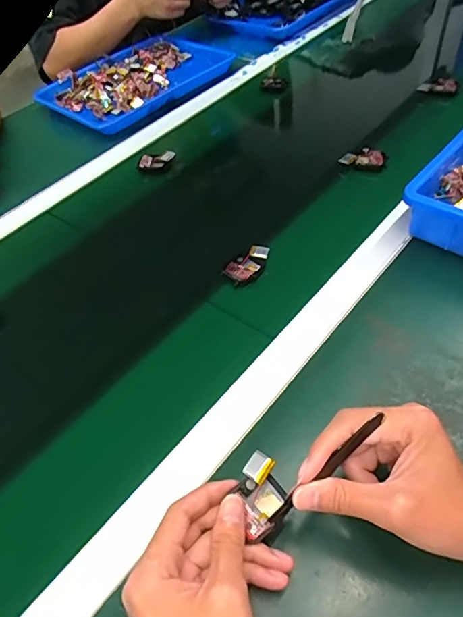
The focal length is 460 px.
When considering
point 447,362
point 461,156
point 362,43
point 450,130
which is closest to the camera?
point 447,362

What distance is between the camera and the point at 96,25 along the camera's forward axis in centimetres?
93.4

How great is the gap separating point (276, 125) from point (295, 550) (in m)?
2.516

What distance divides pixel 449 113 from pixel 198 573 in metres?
0.773

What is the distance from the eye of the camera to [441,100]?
0.750 m

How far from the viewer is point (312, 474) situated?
0.977 feet

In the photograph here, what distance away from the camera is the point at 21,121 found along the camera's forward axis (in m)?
0.832

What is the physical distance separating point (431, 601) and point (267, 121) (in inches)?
100.14

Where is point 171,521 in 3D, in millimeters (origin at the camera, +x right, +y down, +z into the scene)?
(-39, 138, 297)

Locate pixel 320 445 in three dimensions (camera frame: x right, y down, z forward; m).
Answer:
(0.058, 0.089, 0.300)

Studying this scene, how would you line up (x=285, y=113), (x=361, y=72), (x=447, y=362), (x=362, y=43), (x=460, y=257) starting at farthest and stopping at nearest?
(x=285, y=113) → (x=361, y=72) → (x=362, y=43) → (x=460, y=257) → (x=447, y=362)

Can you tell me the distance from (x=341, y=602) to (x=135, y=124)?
73.1 cm

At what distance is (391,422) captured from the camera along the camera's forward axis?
0.294m

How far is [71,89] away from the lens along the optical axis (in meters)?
0.859

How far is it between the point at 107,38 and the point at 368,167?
65.3 cm

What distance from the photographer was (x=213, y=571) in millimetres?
281

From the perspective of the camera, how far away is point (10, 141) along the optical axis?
0.808 meters

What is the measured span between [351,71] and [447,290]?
1076 mm

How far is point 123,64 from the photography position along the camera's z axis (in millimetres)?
906

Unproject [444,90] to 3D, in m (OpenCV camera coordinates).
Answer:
(0.348, -0.355, 0.750)

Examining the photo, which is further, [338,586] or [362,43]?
[362,43]

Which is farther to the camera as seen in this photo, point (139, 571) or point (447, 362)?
point (447, 362)

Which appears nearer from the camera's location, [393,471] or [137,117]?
[393,471]
